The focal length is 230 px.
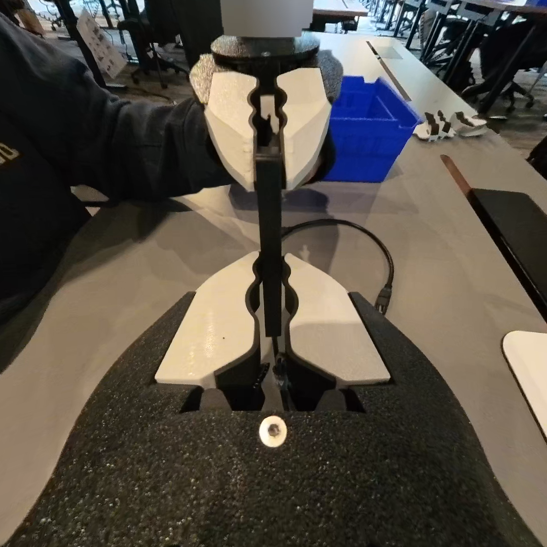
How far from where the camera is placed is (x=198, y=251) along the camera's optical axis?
0.30 meters

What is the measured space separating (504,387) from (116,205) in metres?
0.52

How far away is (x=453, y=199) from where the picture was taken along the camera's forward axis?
0.39 metres

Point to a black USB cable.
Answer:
(376, 236)

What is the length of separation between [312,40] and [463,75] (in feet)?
14.49

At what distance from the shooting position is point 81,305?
0.25 m

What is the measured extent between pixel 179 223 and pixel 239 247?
3.94 inches

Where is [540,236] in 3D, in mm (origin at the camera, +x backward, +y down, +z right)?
(-338, -55, 393)

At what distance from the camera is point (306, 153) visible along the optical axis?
0.11m

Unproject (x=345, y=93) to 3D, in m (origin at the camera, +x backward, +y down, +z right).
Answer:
(-0.462, -0.363, 0.145)

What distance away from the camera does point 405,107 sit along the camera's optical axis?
0.36 m

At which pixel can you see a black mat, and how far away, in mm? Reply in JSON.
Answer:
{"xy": [518, 222], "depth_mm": 355}

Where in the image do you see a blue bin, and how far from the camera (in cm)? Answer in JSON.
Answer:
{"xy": [370, 133], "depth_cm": 33.1}

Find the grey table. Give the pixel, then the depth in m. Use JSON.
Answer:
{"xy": [148, 266], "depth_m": 0.282}

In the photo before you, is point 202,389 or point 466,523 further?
point 202,389

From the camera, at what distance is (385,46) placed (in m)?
1.13

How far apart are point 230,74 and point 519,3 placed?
3.57 meters

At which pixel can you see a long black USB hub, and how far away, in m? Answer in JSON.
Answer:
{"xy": [267, 225], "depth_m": 0.108}

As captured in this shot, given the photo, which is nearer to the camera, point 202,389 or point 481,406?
point 202,389

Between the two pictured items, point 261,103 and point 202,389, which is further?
point 261,103

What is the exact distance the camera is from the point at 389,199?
0.38m

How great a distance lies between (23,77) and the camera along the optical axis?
0.736 feet
